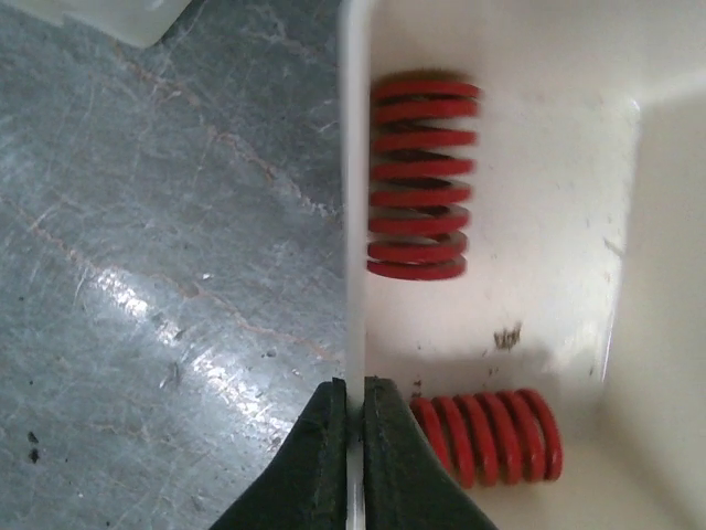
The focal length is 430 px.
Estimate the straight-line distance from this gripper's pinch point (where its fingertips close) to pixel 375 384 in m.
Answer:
0.011

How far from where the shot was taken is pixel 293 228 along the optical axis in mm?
144

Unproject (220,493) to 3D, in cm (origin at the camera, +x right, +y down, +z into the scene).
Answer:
(-5.4, 8.6, 16.4)

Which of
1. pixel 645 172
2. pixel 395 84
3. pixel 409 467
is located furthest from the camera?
pixel 645 172

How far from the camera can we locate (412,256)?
0.127m

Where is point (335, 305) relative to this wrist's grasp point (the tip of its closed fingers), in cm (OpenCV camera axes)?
(-0.9, -2.1, 5.6)

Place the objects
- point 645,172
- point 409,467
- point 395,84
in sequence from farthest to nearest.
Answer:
point 645,172
point 395,84
point 409,467

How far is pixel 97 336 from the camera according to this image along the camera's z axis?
14.8 cm

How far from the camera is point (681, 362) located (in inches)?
5.54

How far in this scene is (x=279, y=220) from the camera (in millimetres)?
144

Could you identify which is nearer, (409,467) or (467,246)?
(409,467)

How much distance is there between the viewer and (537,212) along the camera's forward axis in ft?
0.494

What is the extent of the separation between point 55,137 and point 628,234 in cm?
19.8

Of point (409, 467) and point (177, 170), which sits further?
point (177, 170)

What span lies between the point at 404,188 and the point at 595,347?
101 mm

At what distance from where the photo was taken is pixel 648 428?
153 millimetres

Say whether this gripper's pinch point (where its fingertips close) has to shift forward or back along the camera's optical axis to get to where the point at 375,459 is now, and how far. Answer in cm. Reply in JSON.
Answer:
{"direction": "back", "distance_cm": 2.9}

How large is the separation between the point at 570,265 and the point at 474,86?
2.86 inches

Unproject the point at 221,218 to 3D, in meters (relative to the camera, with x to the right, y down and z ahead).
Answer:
(-0.046, -0.017, 0.142)

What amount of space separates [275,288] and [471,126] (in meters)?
0.085

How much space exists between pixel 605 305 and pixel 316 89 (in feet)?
0.428

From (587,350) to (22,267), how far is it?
205mm

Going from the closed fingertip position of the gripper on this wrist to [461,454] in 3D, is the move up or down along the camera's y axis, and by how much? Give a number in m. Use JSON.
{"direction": "down", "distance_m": 0.025}

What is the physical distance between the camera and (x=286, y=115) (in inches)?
5.38

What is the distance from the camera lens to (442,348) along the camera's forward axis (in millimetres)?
158

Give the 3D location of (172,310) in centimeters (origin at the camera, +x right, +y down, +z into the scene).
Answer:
(-6.5, 1.4, 14.8)

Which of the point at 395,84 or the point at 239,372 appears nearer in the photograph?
the point at 395,84
